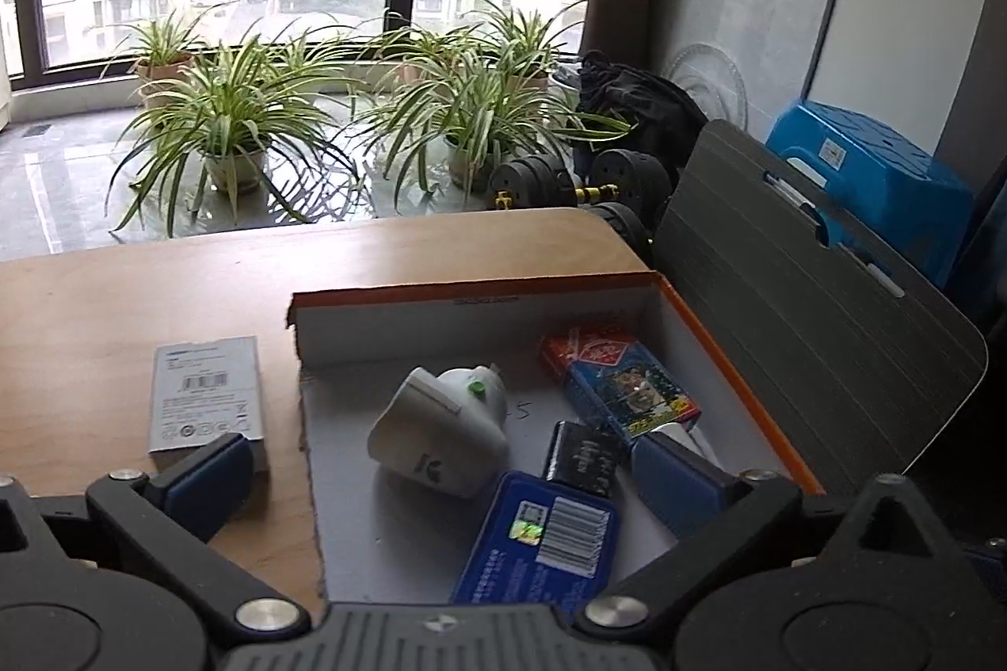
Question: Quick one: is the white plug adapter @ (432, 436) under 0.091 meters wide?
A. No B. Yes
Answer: B.

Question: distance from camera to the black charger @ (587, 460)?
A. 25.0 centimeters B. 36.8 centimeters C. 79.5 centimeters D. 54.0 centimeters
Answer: A.

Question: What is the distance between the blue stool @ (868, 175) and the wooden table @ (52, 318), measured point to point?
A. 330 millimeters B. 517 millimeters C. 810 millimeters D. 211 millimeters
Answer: C.

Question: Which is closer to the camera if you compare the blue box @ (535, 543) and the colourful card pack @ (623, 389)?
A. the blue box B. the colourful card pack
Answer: A.

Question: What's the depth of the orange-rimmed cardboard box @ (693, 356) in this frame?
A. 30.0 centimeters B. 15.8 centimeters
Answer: A.

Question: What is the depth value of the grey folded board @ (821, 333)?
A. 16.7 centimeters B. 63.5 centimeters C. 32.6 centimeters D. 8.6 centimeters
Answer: B.

